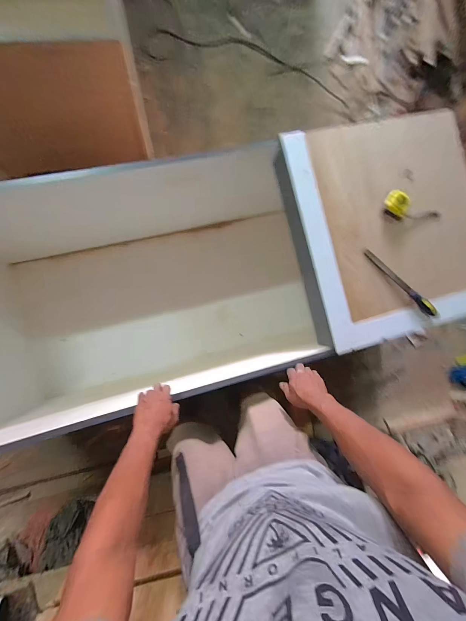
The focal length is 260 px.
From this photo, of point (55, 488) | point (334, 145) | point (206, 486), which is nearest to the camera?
point (206, 486)

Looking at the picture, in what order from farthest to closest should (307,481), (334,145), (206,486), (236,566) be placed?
(334,145), (206,486), (307,481), (236,566)

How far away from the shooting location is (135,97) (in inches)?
40.37

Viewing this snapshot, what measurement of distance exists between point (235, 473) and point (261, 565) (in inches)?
12.21

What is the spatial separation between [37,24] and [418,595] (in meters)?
2.456

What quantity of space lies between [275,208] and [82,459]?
4.804 feet

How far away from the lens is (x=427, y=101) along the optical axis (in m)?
1.484

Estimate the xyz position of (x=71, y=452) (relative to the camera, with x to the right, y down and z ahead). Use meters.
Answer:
(-0.796, 0.701, 1.266)

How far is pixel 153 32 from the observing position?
1264 millimetres

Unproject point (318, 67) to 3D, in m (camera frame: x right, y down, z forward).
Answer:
(0.466, -1.322, 1.393)

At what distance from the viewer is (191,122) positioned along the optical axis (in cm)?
127.9

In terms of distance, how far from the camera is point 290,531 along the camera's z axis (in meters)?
0.263

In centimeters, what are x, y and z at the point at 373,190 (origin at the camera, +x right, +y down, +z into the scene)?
(41.1, -35.2, 75.2)

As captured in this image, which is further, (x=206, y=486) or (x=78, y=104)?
(x=78, y=104)

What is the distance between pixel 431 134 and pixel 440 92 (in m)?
1.164

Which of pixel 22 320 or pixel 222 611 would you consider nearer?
pixel 222 611

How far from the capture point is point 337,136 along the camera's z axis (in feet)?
2.601

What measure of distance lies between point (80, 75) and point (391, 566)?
1.481m

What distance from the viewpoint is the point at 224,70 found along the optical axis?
1.340 m

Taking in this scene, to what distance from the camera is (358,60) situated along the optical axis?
1399 mm

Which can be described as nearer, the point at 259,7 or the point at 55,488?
the point at 55,488

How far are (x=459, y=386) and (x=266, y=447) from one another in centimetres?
157.5

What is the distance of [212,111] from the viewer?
4.191 ft
